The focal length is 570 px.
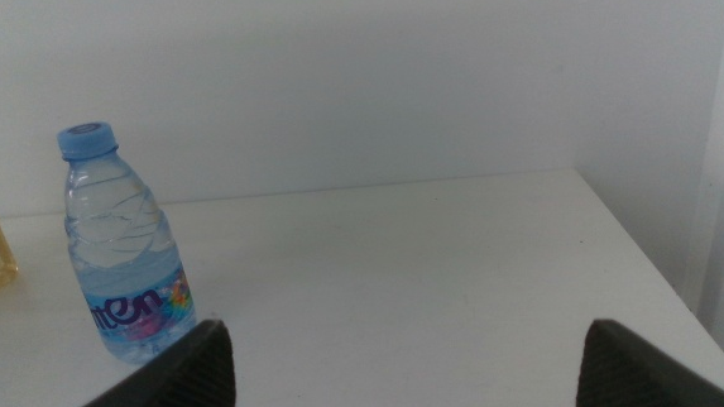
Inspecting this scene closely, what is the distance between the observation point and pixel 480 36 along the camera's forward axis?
0.583m

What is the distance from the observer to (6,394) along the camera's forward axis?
0.384 meters

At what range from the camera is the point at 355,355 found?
0.386 meters

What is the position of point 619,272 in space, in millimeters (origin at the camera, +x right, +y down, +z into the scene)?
(203, 54, 449)

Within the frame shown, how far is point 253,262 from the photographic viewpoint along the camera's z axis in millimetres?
519

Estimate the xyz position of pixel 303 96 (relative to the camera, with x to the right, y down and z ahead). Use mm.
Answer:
(-62, -113, 608)

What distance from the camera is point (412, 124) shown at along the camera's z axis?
62.3 cm

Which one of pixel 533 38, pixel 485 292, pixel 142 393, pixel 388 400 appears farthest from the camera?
pixel 533 38

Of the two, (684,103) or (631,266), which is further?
(684,103)

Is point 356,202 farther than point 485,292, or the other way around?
point 356,202

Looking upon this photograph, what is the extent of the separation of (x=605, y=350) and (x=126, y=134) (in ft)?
1.998

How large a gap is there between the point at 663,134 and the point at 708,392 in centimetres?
62.2

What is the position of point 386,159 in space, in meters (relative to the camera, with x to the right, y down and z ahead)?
(0.027, -0.049, 0.640)

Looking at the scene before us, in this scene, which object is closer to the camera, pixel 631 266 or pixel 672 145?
pixel 631 266

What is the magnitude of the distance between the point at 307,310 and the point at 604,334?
1.150ft

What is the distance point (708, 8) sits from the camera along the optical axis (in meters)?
0.572

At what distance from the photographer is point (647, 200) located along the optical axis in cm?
66.4

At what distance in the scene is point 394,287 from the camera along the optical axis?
45.8 centimetres

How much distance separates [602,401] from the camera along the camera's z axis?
10.6cm

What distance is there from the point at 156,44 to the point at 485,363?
44.7cm

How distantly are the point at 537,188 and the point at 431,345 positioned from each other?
28.4 cm

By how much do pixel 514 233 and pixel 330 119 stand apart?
231 mm

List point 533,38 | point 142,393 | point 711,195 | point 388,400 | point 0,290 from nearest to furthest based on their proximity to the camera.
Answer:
point 142,393, point 388,400, point 0,290, point 533,38, point 711,195
